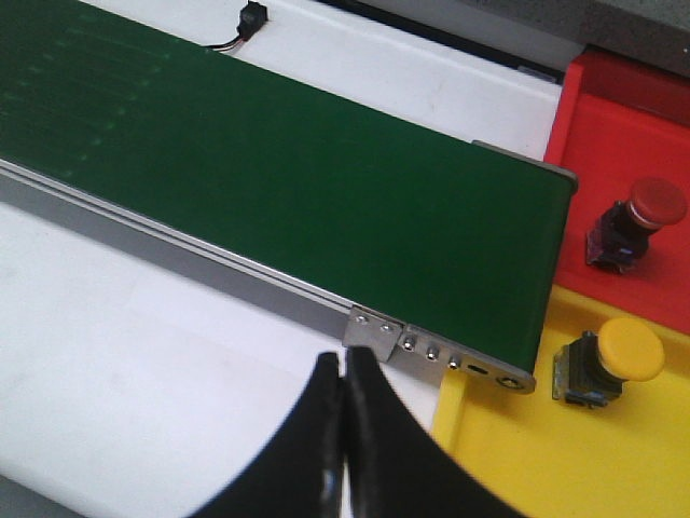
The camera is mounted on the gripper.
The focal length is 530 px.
Operator: Which is at a greater distance from the camera, the spot at (x=626, y=123) or the spot at (x=315, y=214)?
Robot: The spot at (x=626, y=123) is further.
Operator: distance from camera to the spot at (x=482, y=240)?
Robot: About 34.4cm.
Operator: Okay, the spot at (x=82, y=27) versus the spot at (x=507, y=358): which one's closer to the camera?
Robot: The spot at (x=507, y=358) is closest.
